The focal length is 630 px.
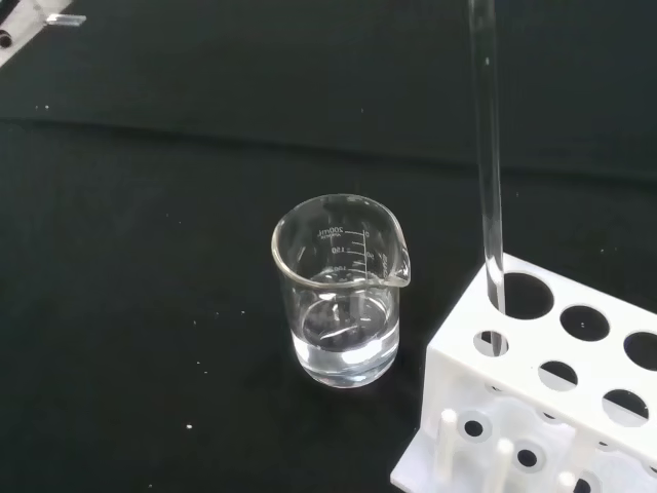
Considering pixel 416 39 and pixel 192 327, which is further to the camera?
pixel 416 39

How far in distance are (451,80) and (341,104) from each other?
105 mm

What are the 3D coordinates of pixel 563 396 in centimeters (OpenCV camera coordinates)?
(9.6, 6.2, 26.2)

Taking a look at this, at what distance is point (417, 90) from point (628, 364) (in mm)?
364

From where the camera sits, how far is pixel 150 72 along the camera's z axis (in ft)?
2.06

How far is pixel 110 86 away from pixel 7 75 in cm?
11.8

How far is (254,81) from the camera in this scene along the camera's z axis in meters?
0.60

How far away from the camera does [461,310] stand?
0.29 meters

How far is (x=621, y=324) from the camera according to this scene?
284 millimetres

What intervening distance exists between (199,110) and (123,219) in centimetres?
14.6

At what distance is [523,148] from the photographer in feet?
1.67

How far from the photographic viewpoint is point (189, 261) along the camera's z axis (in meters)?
0.45

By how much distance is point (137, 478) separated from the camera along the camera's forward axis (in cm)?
34.3

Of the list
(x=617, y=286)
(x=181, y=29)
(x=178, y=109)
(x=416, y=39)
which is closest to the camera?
(x=617, y=286)

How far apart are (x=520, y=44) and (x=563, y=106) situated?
10.7cm

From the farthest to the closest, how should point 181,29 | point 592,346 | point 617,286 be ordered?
point 181,29
point 617,286
point 592,346

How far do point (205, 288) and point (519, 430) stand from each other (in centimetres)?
22.1

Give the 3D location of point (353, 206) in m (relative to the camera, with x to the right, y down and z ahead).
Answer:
(0.012, -0.022, 0.342)

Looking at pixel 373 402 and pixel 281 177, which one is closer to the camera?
pixel 373 402

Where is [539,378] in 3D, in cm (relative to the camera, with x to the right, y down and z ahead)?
(8.9, 5.6, 26.9)

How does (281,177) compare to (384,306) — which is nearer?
(384,306)

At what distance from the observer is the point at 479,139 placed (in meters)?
0.24

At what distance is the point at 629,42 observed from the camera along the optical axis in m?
0.60
